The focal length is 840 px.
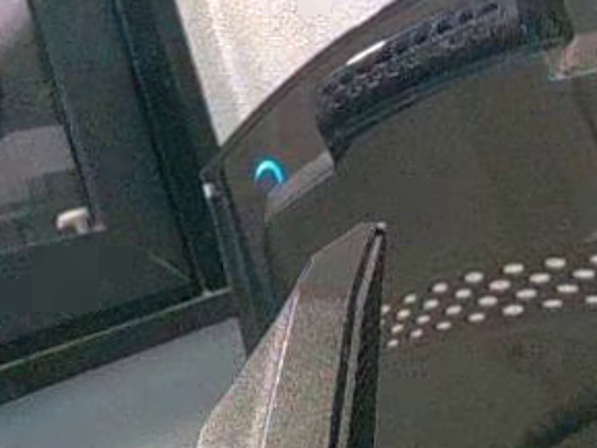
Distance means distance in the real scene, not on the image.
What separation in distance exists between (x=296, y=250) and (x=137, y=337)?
0.26 m

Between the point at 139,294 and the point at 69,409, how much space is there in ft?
0.40

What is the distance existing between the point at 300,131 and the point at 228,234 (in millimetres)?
117

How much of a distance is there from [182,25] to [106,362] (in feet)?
1.13

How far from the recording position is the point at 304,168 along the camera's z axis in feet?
1.64

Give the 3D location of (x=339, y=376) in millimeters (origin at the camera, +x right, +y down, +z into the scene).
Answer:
(4, 14, 79)

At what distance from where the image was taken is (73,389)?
2.320 ft

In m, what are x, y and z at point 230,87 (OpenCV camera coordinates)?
(-0.066, -0.136, 0.846)

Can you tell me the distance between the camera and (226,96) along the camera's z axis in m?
0.85

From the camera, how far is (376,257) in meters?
0.10

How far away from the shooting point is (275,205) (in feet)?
1.75

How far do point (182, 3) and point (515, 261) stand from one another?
57.5 centimetres

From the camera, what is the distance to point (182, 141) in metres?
0.84

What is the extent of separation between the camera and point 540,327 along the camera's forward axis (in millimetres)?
401

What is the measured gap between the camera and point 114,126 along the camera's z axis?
82.9 cm

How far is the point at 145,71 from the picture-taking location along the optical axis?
2.797ft

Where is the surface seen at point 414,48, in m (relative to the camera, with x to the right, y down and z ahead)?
(0.055, -0.084, 0.395)
